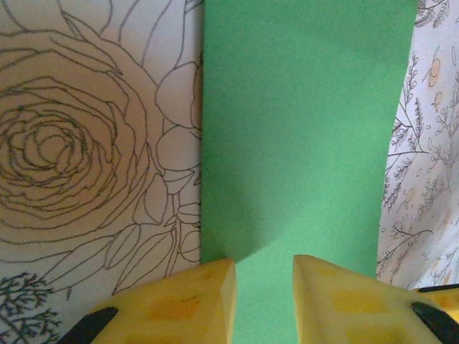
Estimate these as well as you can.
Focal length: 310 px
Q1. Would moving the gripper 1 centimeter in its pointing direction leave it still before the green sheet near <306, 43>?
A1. yes

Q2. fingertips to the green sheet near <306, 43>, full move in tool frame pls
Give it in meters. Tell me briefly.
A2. You'd move 0.012 meters right, 0.063 meters up and 0.021 meters forward.

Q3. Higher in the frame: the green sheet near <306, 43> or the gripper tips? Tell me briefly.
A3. In the frame, the green sheet near <306, 43> appears higher than the gripper tips.

